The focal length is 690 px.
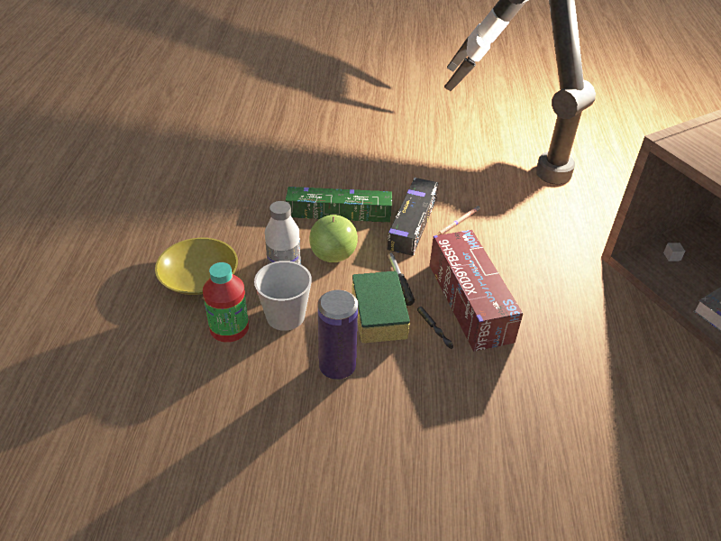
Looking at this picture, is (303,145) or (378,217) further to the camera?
(303,145)

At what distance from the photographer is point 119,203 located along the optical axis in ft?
4.12

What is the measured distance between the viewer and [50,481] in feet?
2.80

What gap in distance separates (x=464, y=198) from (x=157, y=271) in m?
0.57

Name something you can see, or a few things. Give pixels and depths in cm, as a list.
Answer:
- box [475, 290]: 102.0 cm
- bottle [225, 304]: 96.8 cm
- can [337, 334]: 90.5 cm

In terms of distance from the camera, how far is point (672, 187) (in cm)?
111.8

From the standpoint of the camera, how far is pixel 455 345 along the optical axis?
1029mm

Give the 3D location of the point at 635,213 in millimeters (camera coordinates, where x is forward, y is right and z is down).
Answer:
(1110, 443, -92)

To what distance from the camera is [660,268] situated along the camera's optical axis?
1.14 metres

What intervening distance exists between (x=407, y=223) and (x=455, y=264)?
14.9 centimetres

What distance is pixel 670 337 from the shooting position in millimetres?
1052

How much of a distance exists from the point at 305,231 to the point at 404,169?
26.8 centimetres

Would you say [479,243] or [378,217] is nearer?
[479,243]

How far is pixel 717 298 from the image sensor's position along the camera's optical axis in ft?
3.47

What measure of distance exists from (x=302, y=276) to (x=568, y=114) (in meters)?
0.57

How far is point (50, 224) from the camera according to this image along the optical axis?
1.21m

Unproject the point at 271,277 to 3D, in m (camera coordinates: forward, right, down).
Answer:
(1.045, -0.134, 0.010)

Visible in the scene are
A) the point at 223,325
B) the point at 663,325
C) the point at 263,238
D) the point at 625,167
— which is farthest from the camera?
the point at 625,167
